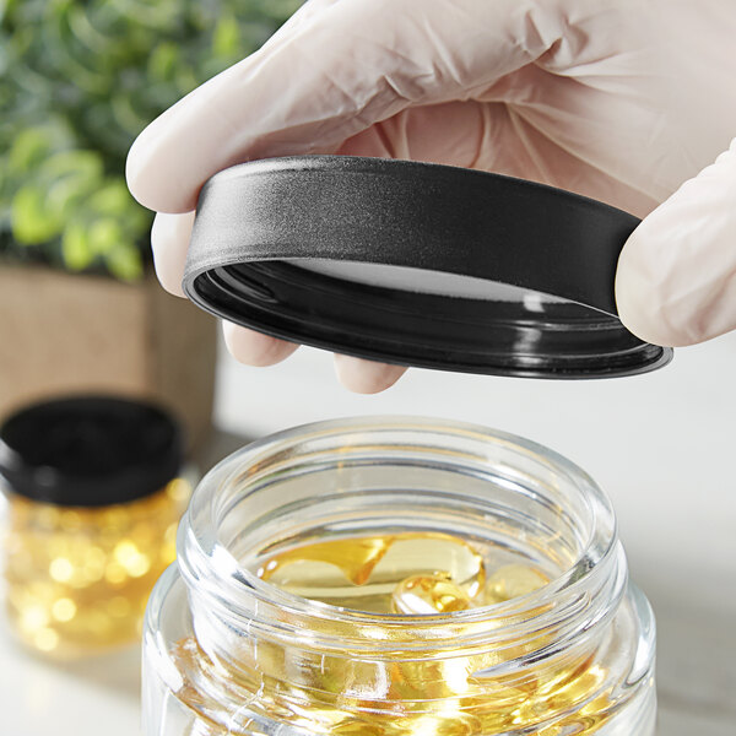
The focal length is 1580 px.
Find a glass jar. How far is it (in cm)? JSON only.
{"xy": [398, 658], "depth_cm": 21.9}
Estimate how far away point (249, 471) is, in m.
0.253
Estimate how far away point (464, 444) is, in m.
0.261
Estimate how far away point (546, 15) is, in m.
0.257
